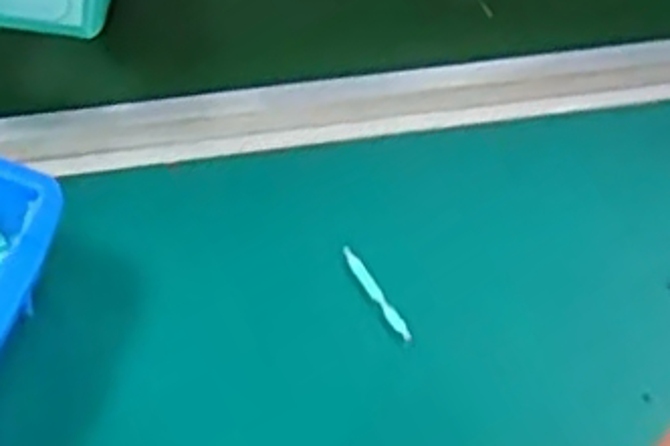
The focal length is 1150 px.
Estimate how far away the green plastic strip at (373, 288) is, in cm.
41.5
